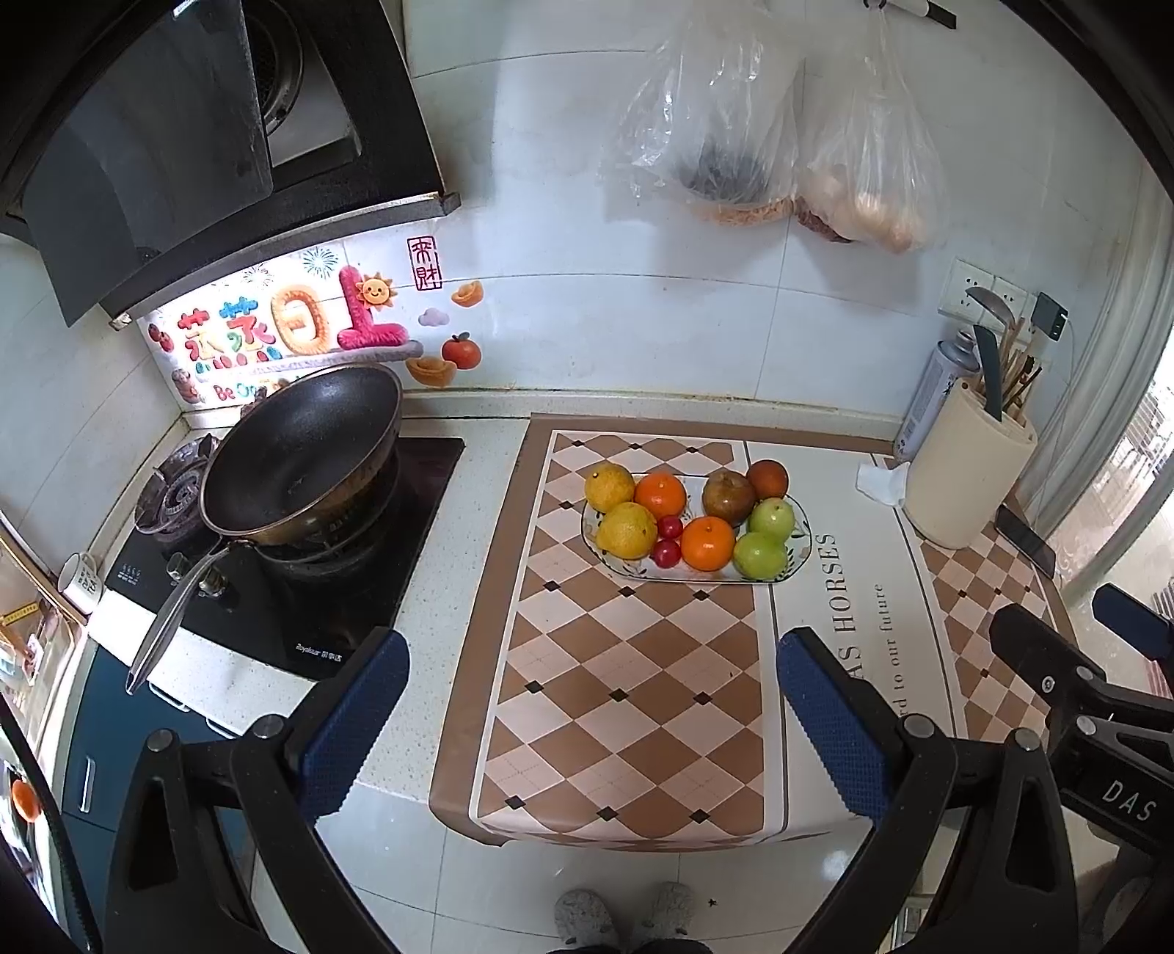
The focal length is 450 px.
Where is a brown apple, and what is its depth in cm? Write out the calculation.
Pixel: (727, 494)
Opposite edges: (705, 485), (753, 508)
Size in the image = √((753 - 705)² + (508 - 485)²) = 53 px
True size ≈ 6.3 cm
Distance from the camera = focal length × true size / size in the image = 450 × 6.3 / 53 = 53.5 cm
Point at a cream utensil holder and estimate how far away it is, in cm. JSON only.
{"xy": [972, 459], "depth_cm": 41.4}
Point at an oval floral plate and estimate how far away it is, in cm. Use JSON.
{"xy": [800, 538], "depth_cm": 50.6}
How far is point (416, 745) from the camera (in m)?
0.373
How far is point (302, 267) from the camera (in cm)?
51.9
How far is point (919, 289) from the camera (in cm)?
46.3
